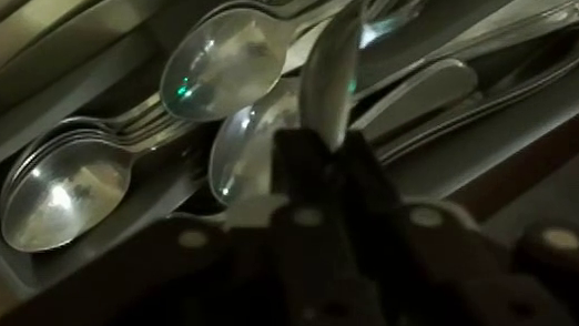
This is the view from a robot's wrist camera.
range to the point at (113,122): 0.36 m
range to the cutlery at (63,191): 0.34 m
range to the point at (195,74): 0.33 m
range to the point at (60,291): 0.11 m
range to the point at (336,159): 0.16 m
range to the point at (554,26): 0.39 m
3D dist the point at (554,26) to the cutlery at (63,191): 0.23 m
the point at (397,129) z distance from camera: 0.38 m
